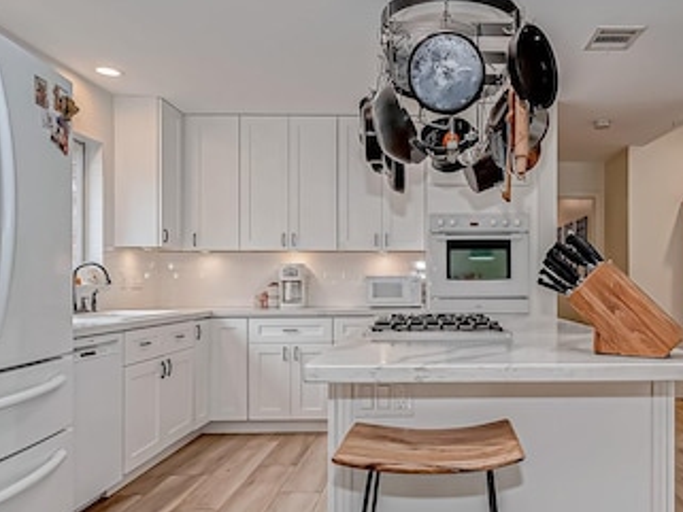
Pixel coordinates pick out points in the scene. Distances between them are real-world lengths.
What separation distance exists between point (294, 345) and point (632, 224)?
3.44 meters

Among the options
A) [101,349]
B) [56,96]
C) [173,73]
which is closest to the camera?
[56,96]

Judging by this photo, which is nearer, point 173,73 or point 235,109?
point 173,73

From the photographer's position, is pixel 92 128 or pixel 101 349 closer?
pixel 101 349

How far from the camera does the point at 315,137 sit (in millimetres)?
4969

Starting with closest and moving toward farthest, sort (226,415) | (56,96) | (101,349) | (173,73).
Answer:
(56,96) → (101,349) → (173,73) → (226,415)

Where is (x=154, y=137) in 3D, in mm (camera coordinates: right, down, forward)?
(-1277, -824, 4596)

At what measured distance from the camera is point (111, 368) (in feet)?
11.0

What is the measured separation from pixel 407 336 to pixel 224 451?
262cm

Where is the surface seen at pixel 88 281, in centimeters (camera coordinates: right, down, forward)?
(-156, 15, 421)

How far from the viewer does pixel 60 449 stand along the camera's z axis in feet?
7.06

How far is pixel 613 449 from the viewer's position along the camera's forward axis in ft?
5.92

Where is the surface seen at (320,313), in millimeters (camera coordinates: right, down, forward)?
(-141, 403, 4684)

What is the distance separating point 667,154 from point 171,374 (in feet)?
15.9

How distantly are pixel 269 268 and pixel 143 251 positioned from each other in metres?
0.97

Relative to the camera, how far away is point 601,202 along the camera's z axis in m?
6.98

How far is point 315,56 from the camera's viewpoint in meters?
3.64

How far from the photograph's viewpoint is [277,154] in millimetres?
4991

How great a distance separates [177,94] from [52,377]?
9.32 feet

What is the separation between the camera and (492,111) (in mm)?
2362

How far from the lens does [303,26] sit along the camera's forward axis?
320 centimetres

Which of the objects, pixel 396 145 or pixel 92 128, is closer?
pixel 396 145

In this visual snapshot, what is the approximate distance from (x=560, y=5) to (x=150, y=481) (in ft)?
10.7
